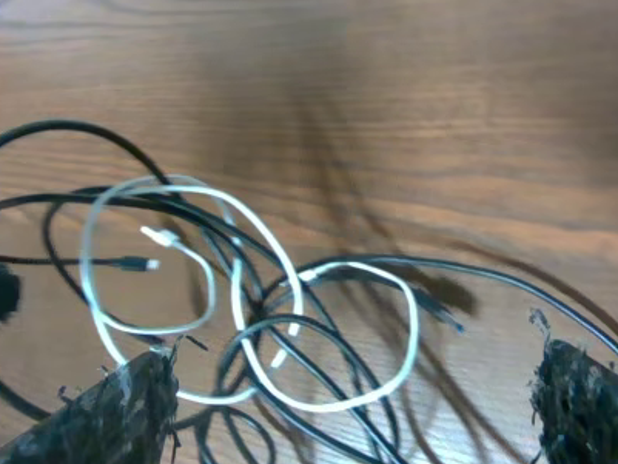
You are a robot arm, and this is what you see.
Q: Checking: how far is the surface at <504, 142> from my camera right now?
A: 30 centimeters
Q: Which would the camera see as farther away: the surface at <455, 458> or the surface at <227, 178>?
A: the surface at <227, 178>
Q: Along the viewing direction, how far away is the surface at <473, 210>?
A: 30 centimeters
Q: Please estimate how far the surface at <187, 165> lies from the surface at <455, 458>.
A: 29 centimeters
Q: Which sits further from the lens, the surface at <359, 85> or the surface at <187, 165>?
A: the surface at <187, 165>
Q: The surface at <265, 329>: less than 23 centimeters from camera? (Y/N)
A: N
